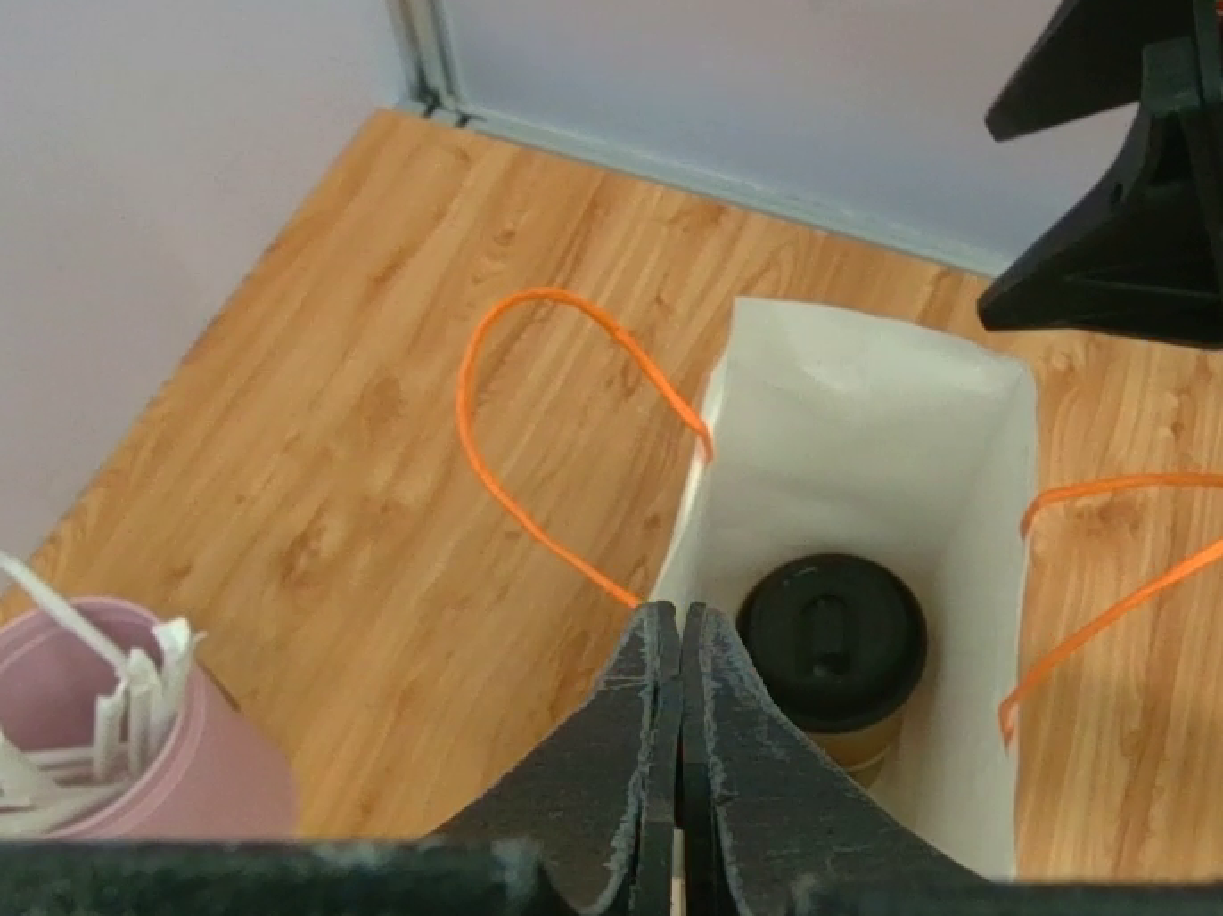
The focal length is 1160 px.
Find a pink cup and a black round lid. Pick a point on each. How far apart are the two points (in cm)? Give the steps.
Pink cup: at (32, 681), depth ~ 51.7 cm
Black round lid: at (833, 613), depth ~ 52.8 cm
Difference across the image ~ 36.2 cm
Depth difference = 52.8 - 51.7 = 1.1 cm
Distance = sqrt(difference across the image**2 + depth difference**2) = sqrt(36.2**2 + 1.1**2) = 36.2 cm
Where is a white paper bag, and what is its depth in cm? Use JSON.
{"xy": [863, 408], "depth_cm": 46.5}
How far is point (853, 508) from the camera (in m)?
0.54
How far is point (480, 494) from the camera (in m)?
0.71
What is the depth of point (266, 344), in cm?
76.5
